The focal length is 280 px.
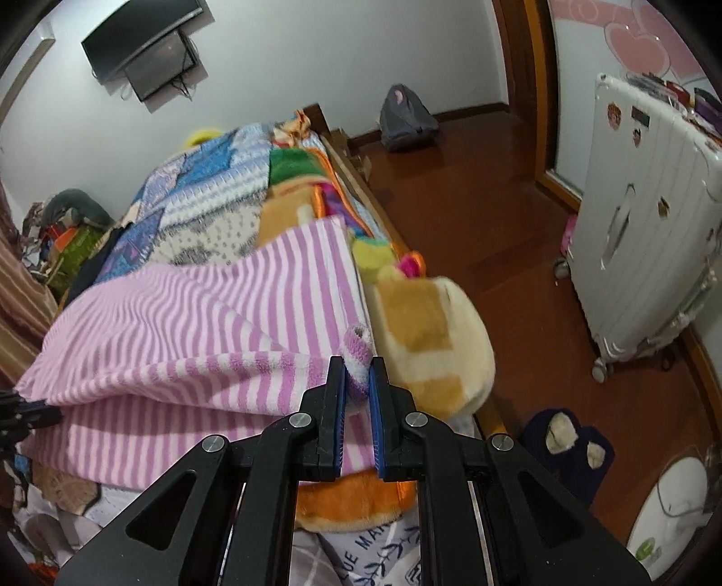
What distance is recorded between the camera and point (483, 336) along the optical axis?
221 millimetres

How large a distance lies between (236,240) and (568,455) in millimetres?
708

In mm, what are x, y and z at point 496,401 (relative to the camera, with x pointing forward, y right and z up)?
(571, 343, -241)

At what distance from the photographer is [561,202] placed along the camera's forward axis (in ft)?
2.743

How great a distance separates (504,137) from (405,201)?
0.867 m

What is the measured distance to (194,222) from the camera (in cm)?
40.6

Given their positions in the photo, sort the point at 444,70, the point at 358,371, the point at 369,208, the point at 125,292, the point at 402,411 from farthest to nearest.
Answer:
the point at 444,70 → the point at 369,208 → the point at 125,292 → the point at 358,371 → the point at 402,411

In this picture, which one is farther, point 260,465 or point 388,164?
point 388,164

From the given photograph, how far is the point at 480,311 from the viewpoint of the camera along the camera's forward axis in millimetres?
722

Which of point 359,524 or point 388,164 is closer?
point 359,524

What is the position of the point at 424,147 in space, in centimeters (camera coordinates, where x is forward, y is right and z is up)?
(137.1, 40.7, 86.0)

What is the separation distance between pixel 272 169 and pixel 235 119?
4.281 feet

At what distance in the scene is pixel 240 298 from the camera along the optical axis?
0.709 ft

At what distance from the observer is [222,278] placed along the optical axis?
0.245m

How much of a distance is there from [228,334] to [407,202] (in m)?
1.070

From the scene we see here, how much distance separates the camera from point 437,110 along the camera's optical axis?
153.2cm

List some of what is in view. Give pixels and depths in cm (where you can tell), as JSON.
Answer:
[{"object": "white suitcase", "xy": [650, 226]}, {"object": "pants", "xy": [203, 316], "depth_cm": 19.5}, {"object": "backpack", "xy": [406, 122], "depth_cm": 126.0}, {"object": "plush blanket", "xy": [424, 325], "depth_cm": 21.1}]

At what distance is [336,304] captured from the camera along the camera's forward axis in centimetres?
18.5
